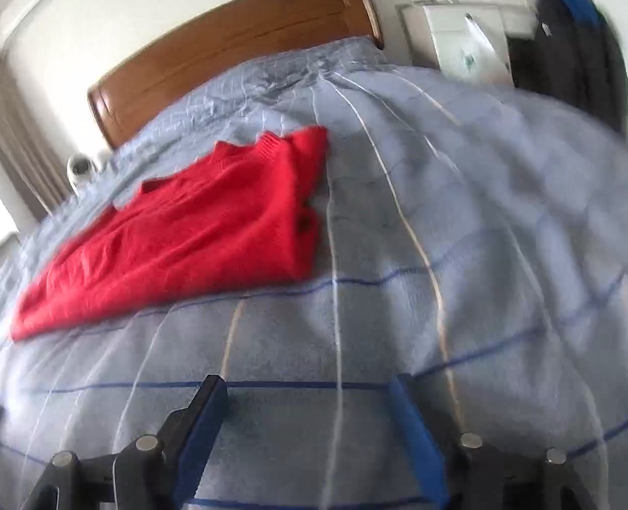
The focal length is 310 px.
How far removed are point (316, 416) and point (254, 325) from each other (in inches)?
2.21

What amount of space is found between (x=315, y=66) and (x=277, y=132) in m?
0.995

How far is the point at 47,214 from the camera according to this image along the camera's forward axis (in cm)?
176.2

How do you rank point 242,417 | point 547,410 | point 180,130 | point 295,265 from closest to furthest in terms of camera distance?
point 547,410 → point 242,417 → point 295,265 → point 180,130

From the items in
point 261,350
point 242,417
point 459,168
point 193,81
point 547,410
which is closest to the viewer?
point 547,410

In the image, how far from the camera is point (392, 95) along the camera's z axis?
36.2 centimetres

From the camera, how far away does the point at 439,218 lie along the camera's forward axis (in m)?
0.163

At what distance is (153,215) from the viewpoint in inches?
9.01

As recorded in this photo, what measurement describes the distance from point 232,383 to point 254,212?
0.118m

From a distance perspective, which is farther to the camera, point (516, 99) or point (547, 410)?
point (516, 99)

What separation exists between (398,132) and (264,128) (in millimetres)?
253

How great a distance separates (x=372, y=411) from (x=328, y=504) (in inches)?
1.30

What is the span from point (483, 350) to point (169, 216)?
0.735 feet

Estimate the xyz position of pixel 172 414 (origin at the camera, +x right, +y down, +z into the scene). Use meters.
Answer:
(-0.044, 0.047, 0.078)

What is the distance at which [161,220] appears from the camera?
0.222m

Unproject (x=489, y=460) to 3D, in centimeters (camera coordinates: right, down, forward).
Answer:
(4.4, 4.8, 5.4)

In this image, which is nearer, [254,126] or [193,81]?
[254,126]

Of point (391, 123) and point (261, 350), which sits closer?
point (261, 350)

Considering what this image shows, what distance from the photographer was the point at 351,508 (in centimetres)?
6.4

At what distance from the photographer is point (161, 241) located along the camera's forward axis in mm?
202

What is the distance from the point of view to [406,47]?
1.482 meters

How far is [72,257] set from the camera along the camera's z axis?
24.5cm

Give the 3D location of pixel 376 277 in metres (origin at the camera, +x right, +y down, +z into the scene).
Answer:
(0.028, 0.010, 0.136)
